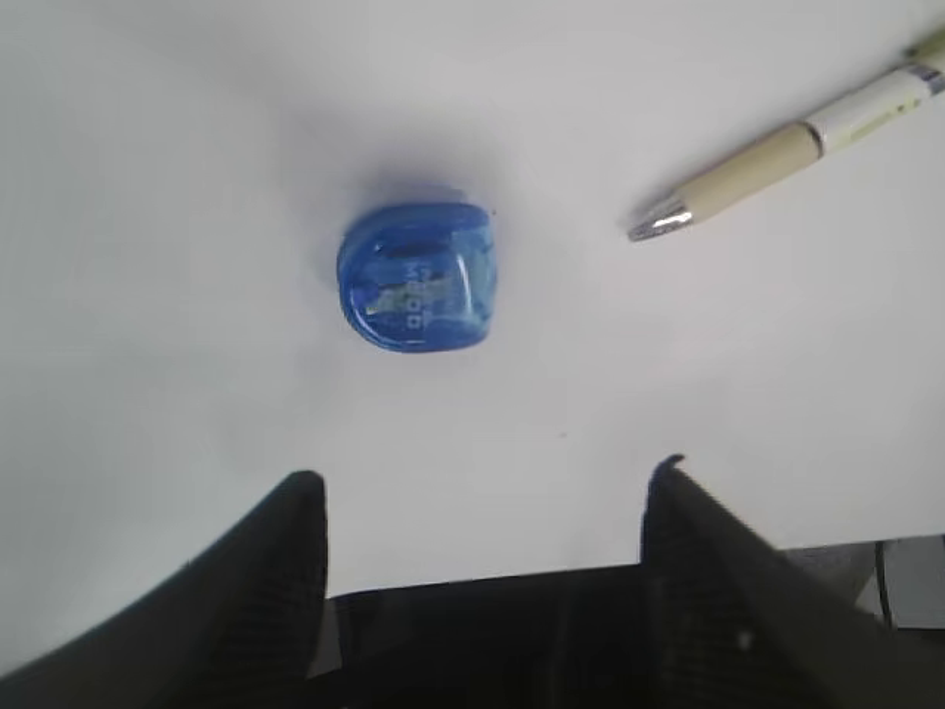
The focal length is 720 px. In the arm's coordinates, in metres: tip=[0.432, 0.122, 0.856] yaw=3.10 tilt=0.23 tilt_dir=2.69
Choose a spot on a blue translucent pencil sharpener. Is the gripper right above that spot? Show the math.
Blue translucent pencil sharpener: at (415, 262)
Where the gripper would land: (427, 340)
Error right in the image: about -0.003 m
Error up in the image: about 0.020 m
Image right, in the arm's axes = (cos(yaw), sin(yaw)) = (cos(3.10), sin(3.10)) = (-0.999, 0.042)
Image up, in the arm's axes = (-sin(yaw), cos(yaw)) = (-0.042, -0.999)
Move = error right * image right + error up * image up = -0.003 * (-0.999, 0.042) + 0.020 * (-0.042, -0.999) = (0.002, -0.020) m
New position = tip + move = (0.432, 0.122) + (0.002, -0.020) = (0.434, 0.102) m
Length of the move = sqrt(0.002^2 + (-0.020)^2) = 0.02010 m
Lined up (within 0.02 m)? 0.02010 >= 0.02, so no
